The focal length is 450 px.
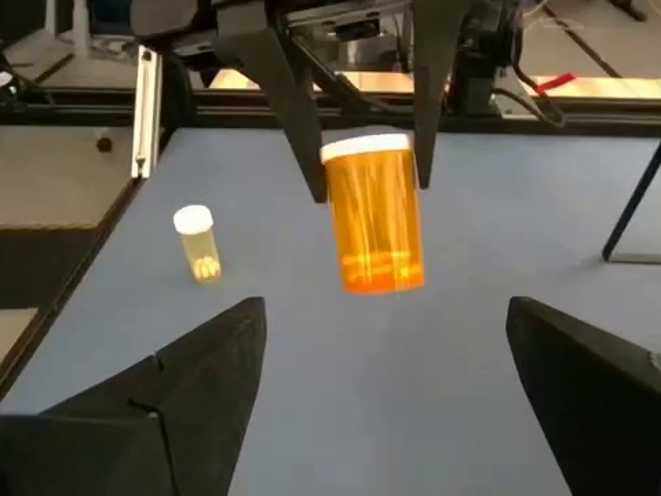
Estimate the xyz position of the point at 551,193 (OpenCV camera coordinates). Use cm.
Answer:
(22.6, -5.6, 44.7)

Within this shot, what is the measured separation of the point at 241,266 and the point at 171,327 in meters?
0.076

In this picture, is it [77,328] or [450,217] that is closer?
[77,328]

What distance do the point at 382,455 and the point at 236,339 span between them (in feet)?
0.697

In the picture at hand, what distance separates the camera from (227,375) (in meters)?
0.082

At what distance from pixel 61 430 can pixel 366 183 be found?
15.7cm

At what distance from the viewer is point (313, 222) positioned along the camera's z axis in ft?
1.394

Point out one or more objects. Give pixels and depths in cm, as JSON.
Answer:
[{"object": "orange bottle", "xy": [376, 214], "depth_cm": 18.9}]

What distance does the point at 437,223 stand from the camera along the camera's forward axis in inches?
16.43

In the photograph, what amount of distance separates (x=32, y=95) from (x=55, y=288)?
14.52 inches

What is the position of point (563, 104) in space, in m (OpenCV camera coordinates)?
(0.298, -0.184, 0.555)

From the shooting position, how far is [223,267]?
1.262 ft

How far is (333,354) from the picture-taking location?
12.48 inches

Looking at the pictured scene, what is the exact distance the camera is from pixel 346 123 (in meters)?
0.555

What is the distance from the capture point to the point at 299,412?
28.6 centimetres

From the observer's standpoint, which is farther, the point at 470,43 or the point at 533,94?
the point at 533,94

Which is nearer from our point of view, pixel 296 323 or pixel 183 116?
pixel 296 323

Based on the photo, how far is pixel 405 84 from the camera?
0.603 metres
